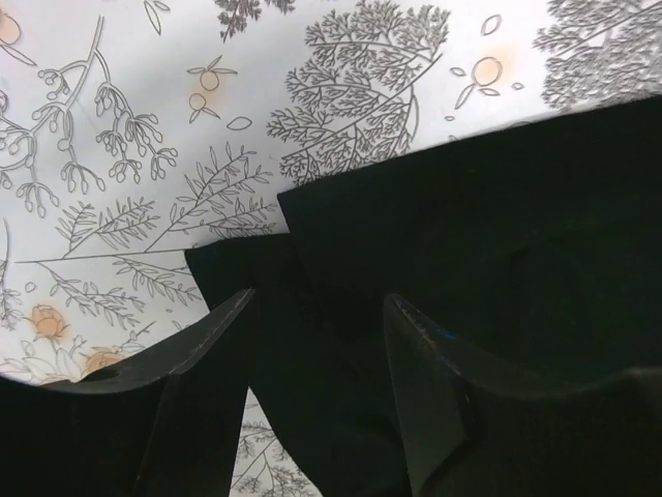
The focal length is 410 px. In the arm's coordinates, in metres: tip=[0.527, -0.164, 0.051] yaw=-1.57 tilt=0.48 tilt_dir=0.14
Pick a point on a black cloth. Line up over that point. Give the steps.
Black cloth: at (518, 233)
Where the gripper would land: (323, 272)
Gap right in the picture ≈ 0.076 m
Gap up in the picture ≈ 0.020 m
Picture right, in the arm's axes = (cos(yaw), sin(yaw)) = (cos(-1.57), sin(-1.57)) = (0.001, -1.000)
Picture up, in the arm's axes = (-sin(yaw), cos(yaw)) = (1.000, 0.001)
Move = gap right × picture right + gap up × picture up = 0.076 × (0.001, -1.000) + 0.020 × (1.000, 0.001) = (0.020, -0.076) m
Goal = tip + move = (0.527, -0.164) + (0.020, -0.076) = (0.547, -0.240) m
Length of the move = √(0.020² + (-0.076)²) = 0.079 m
Lined up to begin with (within 0.02 m)? 0.079 ≥ 0.02, so no
